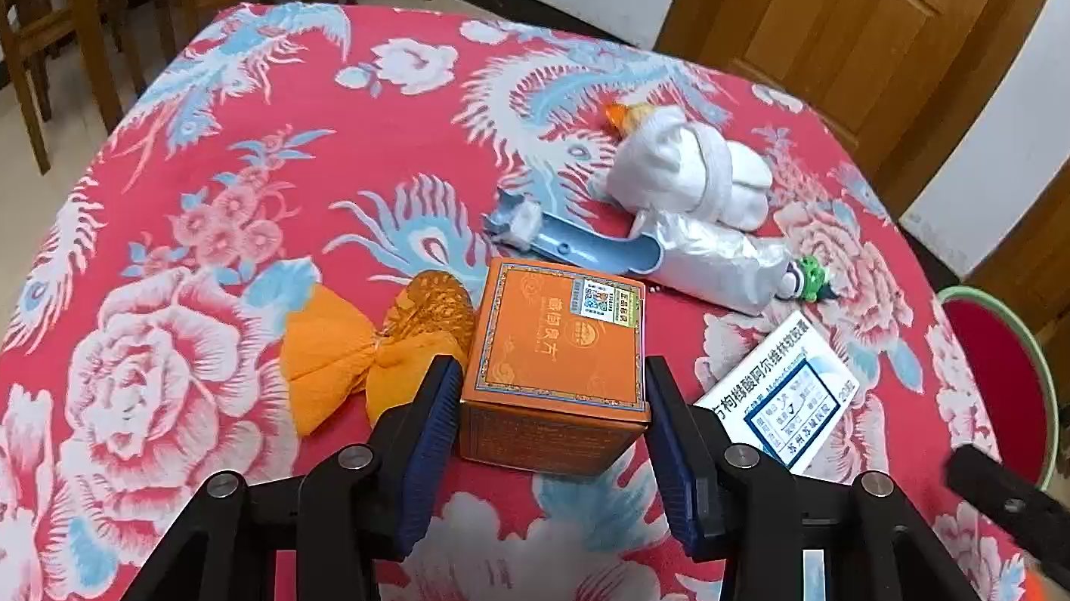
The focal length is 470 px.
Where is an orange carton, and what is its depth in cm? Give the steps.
Location: (553, 386)
Edge pixels: (471, 353), (643, 385)
Size in pixels = √((643 − 471)² + (385 − 353)²) = 175 px
True size ≈ 4.2 cm
Depth = focal length × true size / size in pixels = 470 × 4.2 / 175 = 11.3 cm
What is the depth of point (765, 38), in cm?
135.1
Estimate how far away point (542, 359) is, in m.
0.108
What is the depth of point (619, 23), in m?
1.425
